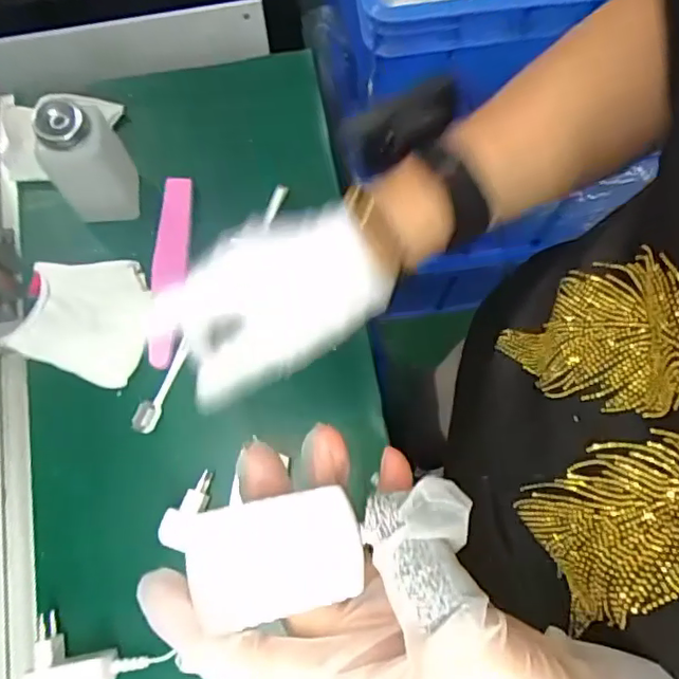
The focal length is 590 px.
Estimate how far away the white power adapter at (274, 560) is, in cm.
21.0
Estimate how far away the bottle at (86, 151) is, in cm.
49.8
